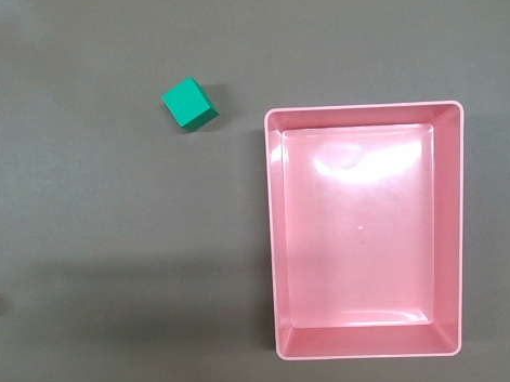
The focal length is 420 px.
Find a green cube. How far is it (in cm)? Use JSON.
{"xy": [188, 104], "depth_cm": 56.0}
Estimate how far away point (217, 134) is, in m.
0.613
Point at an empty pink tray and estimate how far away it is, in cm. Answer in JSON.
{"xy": [366, 347], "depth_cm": 57.3}
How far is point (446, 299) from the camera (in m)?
0.583
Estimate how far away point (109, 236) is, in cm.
64.1
